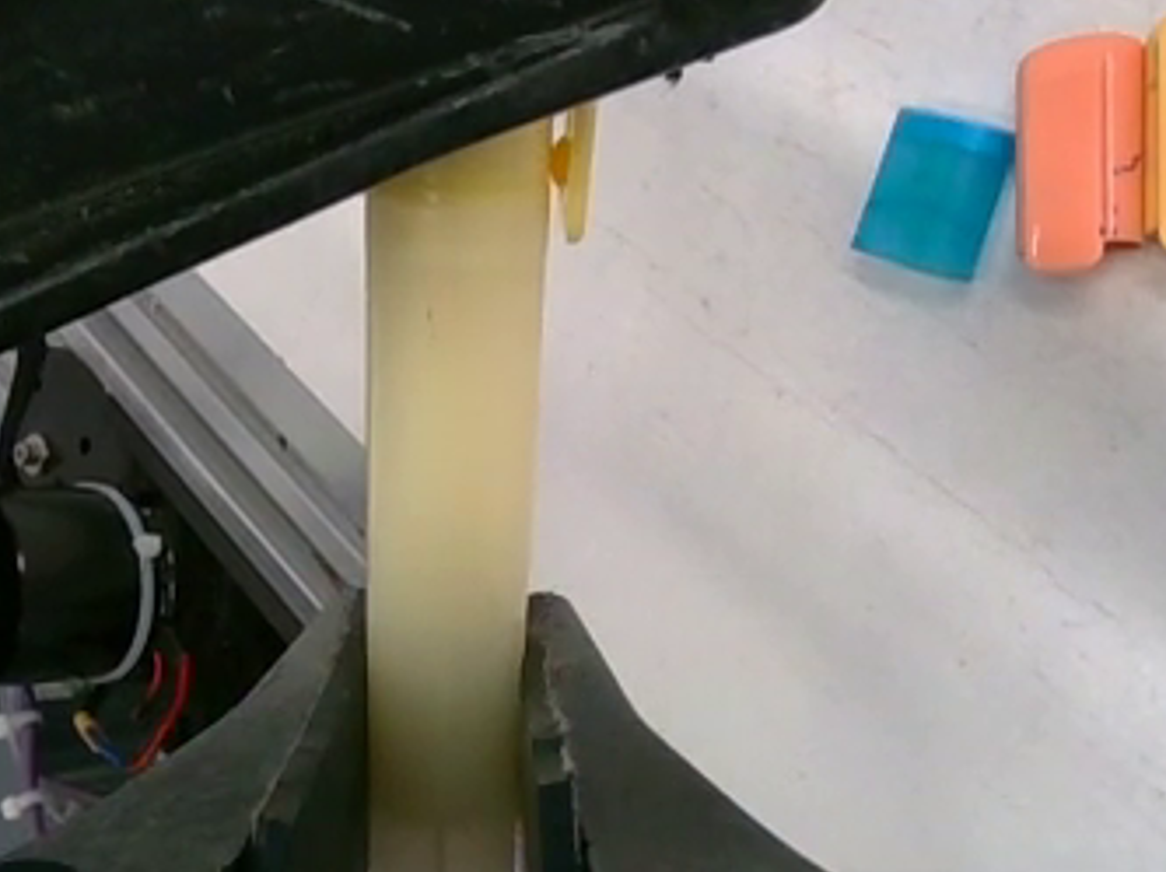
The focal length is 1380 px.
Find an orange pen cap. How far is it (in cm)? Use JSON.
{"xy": [1083, 127], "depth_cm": 25.0}
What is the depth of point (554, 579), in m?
0.352
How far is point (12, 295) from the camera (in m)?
0.085
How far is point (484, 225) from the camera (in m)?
0.103
